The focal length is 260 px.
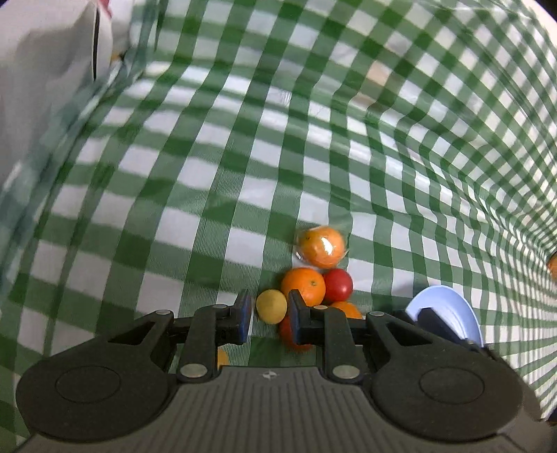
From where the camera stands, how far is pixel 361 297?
246 mm

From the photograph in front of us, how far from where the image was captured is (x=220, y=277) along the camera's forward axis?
0.205 m

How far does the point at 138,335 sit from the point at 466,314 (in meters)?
0.361

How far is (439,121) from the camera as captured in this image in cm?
34.4

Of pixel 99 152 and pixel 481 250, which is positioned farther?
pixel 481 250

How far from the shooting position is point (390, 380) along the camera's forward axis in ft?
0.171

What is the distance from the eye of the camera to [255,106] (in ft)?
0.990

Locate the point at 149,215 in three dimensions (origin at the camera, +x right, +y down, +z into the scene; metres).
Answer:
(-0.103, -0.014, 0.200)

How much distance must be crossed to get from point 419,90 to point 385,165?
0.149m

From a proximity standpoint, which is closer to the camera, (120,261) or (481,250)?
(120,261)

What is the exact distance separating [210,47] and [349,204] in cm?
28.5

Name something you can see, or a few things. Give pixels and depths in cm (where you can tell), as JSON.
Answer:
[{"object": "wrapped orange", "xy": [322, 246], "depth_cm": 21.8}, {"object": "small orange fruit", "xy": [223, 359]}, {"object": "red tomato", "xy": [338, 285], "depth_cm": 22.1}, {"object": "yellow fruit", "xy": [272, 307], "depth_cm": 19.4}]

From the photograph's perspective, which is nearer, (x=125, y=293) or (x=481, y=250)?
(x=125, y=293)

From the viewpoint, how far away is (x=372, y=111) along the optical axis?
1.182ft

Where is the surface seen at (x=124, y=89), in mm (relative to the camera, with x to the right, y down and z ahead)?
(-184, -179, 250)

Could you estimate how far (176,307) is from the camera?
182 millimetres

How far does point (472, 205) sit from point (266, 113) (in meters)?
0.418

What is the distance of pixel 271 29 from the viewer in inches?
10.58
